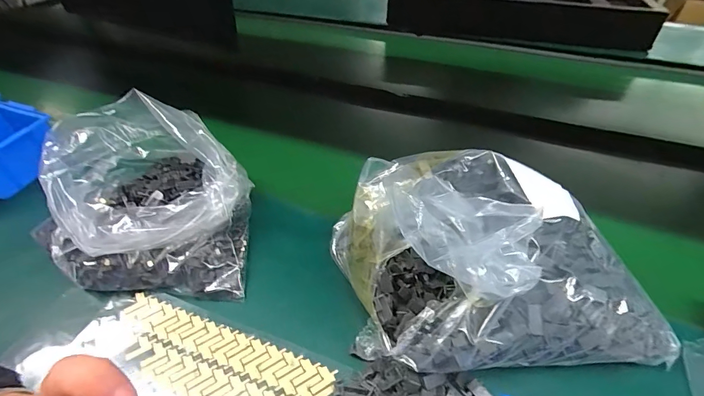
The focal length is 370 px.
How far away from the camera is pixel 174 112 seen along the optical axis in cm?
42.1

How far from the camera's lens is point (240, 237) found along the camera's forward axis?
1.318 feet

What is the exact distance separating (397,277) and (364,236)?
0.05 m

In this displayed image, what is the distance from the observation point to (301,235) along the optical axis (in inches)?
17.12

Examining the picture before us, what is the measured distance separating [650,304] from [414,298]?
0.617 feet

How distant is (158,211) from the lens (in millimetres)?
372

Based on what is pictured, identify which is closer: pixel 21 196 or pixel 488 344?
pixel 488 344

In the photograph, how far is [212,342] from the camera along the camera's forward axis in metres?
0.34

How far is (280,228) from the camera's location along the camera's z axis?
0.45 m

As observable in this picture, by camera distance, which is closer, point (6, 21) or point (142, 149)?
point (142, 149)

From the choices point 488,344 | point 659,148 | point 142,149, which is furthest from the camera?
point 659,148

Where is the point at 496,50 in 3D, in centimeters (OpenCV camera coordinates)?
(31.8, -32.5, 81.2)

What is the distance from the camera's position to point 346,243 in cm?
37.1

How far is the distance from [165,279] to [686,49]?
3.859ft

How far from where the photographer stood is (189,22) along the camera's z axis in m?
1.41

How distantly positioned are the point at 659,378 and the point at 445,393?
18.1 centimetres

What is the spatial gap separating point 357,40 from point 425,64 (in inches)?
7.61

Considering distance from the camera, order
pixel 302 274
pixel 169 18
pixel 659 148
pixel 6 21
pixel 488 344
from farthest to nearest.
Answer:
pixel 169 18 > pixel 6 21 > pixel 659 148 > pixel 302 274 > pixel 488 344

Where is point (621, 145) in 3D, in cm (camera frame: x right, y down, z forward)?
(40.1, -7.9, 54.9)

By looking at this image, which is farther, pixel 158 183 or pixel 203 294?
pixel 158 183

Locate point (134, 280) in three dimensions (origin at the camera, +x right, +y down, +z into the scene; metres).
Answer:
(-0.218, 0.083, 0.371)

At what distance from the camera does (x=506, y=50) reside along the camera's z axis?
81.0cm

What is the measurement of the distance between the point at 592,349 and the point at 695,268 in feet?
0.72
